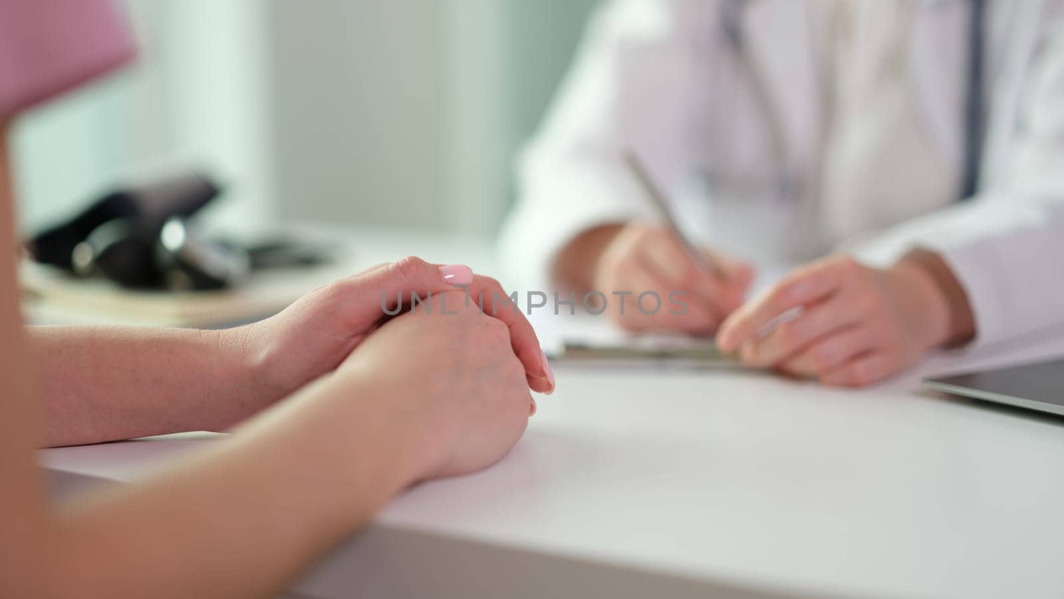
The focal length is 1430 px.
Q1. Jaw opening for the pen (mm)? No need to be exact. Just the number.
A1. 8

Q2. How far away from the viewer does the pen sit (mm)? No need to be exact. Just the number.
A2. 957

